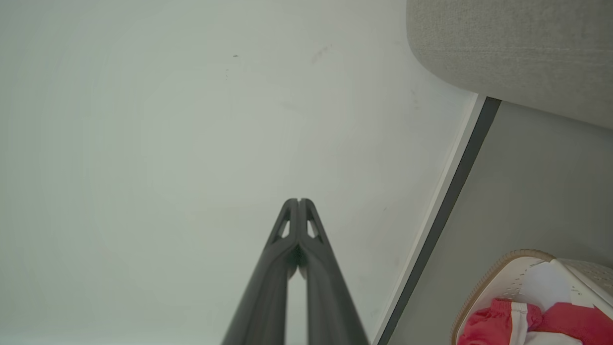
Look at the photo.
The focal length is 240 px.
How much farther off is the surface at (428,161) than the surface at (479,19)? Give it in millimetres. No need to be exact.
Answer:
388mm
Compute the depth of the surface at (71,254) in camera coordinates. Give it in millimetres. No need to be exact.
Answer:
647mm
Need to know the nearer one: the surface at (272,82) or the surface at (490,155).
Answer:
The surface at (272,82)
